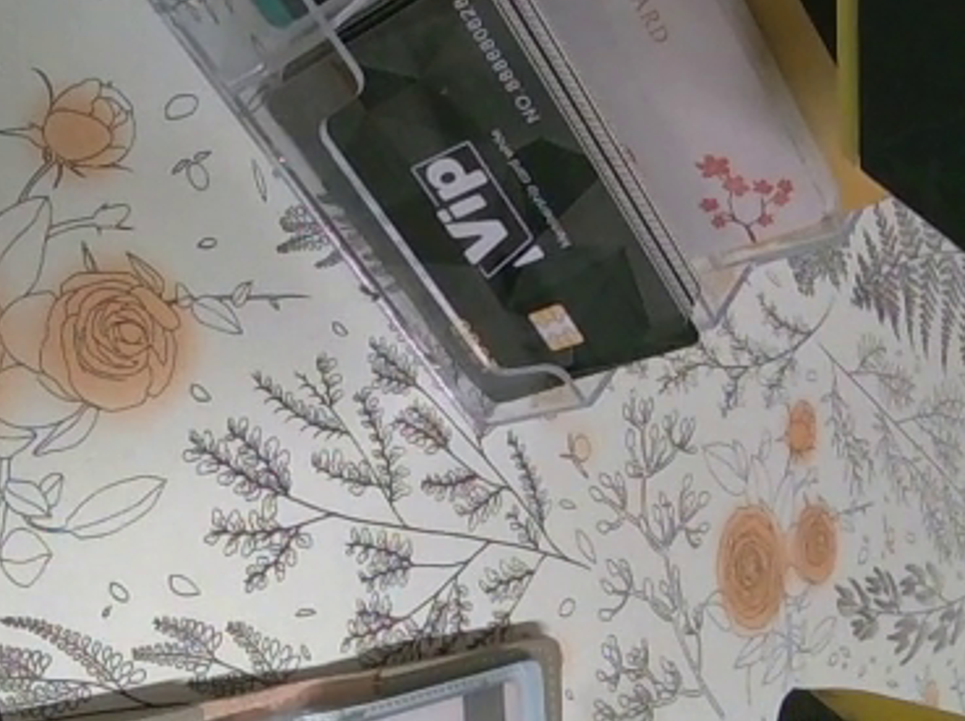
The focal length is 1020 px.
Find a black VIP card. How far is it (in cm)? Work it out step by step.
Pixel: (461, 142)
Opposite edges: (384, 6), (596, 372)
Size in pixels = sqrt((596 - 384)^2 + (372 - 6)^2) = 423 px
True size: about 9.1 cm
Depth = focal length * true size / size in pixels = 1020 * 9.1 / 423 = 21.9 cm
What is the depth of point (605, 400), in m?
0.28
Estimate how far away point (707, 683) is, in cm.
29.9
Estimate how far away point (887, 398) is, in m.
0.39
